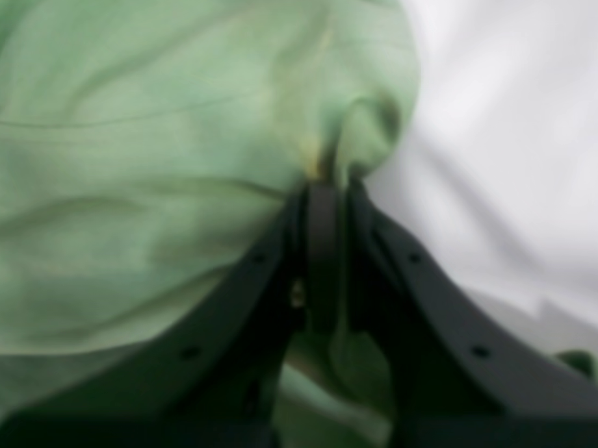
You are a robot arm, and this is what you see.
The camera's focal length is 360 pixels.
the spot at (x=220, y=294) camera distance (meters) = 0.07
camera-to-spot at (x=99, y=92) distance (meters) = 0.14
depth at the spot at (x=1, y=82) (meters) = 0.15
